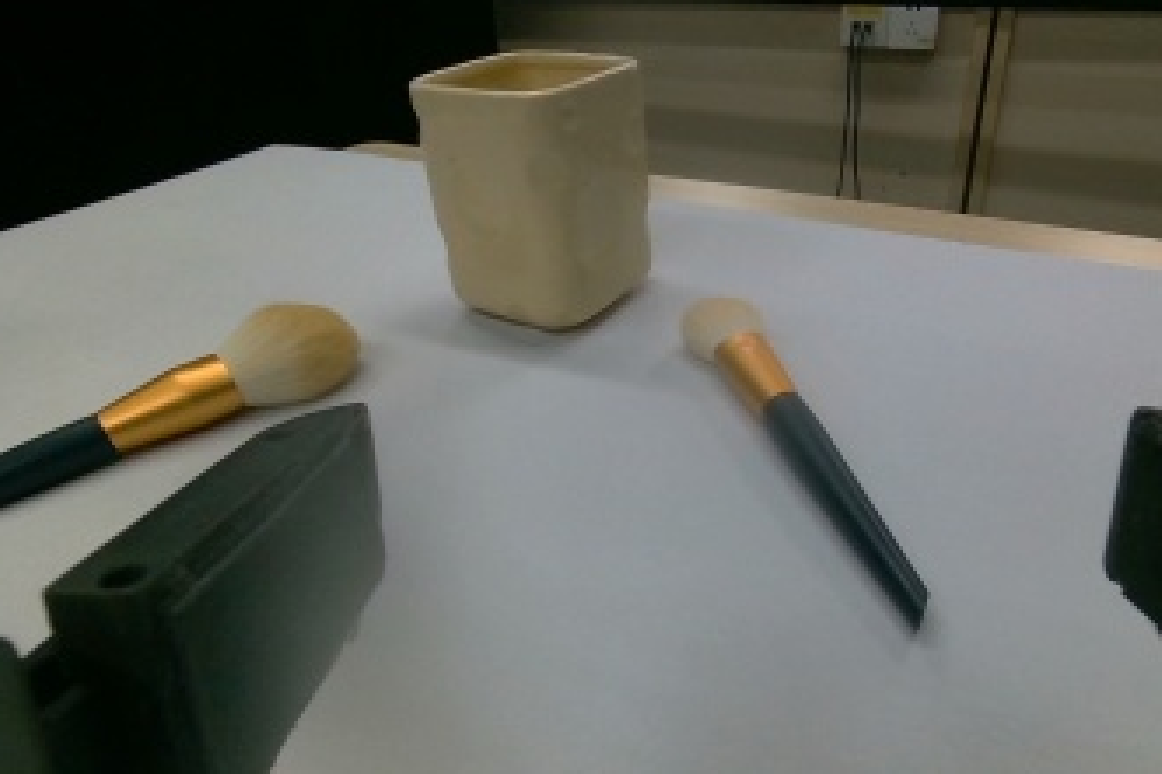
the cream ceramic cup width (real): 10 centimeters
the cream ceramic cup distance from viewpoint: 29 centimeters
